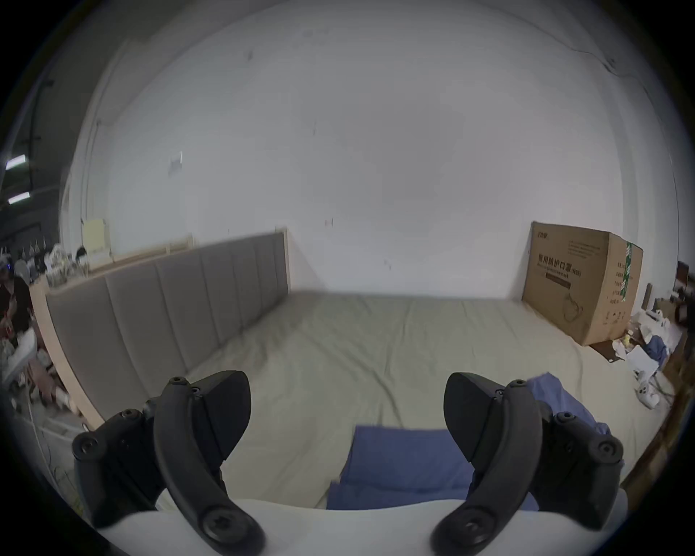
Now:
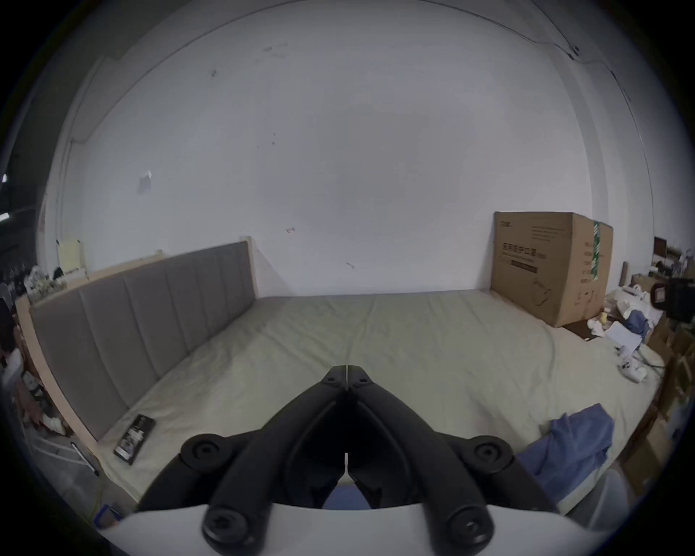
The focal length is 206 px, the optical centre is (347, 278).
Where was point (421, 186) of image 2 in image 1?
[464, 190]
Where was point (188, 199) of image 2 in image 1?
[222, 187]
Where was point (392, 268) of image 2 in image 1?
[429, 271]
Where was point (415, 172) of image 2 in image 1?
[458, 175]
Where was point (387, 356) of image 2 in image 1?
[427, 363]
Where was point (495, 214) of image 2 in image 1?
[533, 224]
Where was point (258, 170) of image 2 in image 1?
[297, 161]
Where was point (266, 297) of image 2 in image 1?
[298, 291]
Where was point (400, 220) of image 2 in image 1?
[441, 224]
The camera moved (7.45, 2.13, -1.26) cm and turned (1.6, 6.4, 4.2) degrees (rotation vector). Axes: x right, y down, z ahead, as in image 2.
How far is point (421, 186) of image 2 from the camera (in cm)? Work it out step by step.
Match in image 1: (464, 190)
Lens distortion: too large to triangulate
Estimated depth ≈ 102.9 cm
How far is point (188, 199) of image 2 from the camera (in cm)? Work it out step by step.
Match in image 1: (222, 187)
Lens distortion: too large to triangulate
Estimated depth ≈ 107.5 cm
